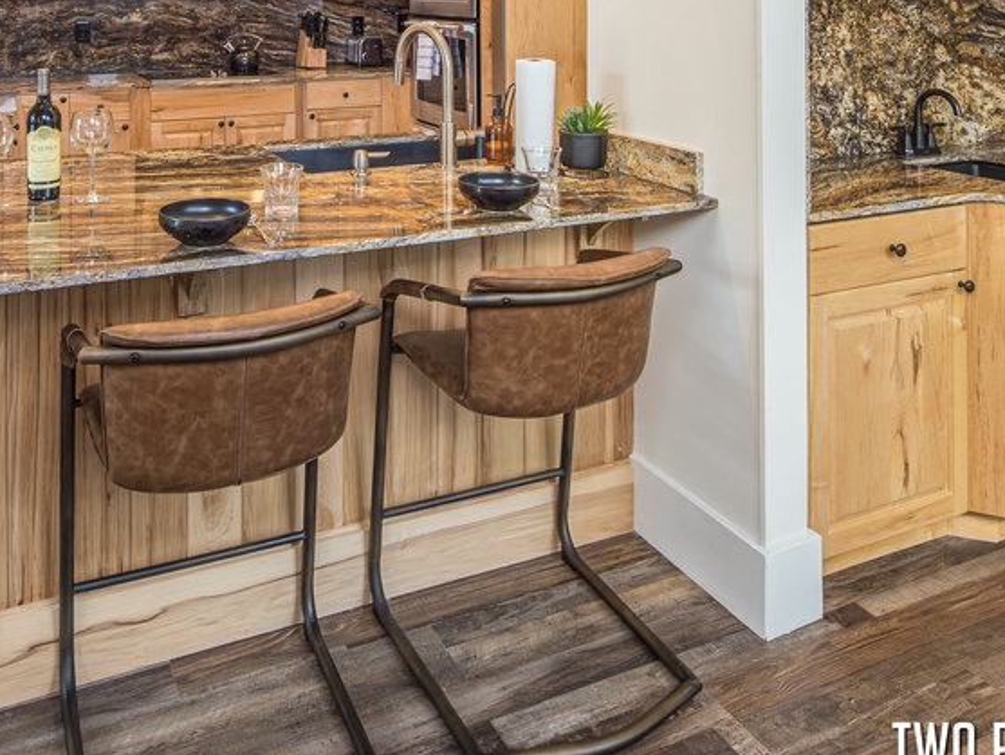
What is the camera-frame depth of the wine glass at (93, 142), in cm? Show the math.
Edges: (93, 107), (93, 203)
Real size across the view ≈ 23.5 cm
Apparent size = 203 − 107 = 96 px
Focal length ≈ 1070 px
Distance from the camera = focal length × real size / apparent size = 1070 × 23.5 / 96 = 261.9 cm
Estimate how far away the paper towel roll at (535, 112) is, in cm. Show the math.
Edges: (535, 58), (535, 152)
Real size across the view ≈ 24.6 cm
Apparent size = 152 − 58 = 94 px
Distance from the camera = focal length × real size / apparent size = 1070 × 24.6 / 94 = 280.0 cm
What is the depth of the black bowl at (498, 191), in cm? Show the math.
Edges: (458, 186), (539, 188)
Real size across the view ≈ 18.1 cm
Apparent size = √((539 − 458)² + (188 − 186)²) = 81 px
Distance from the camera = focal length × real size / apparent size = 1070 × 18.1 / 81 = 239.1 cm
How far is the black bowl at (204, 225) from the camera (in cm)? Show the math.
Edges: (158, 217), (251, 217)
Real size across the view ≈ 17.8 cm
Apparent size = 251 − 158 = 93 px
Distance from the camera = focal length × real size / apparent size = 1070 × 17.8 / 93 = 204.8 cm
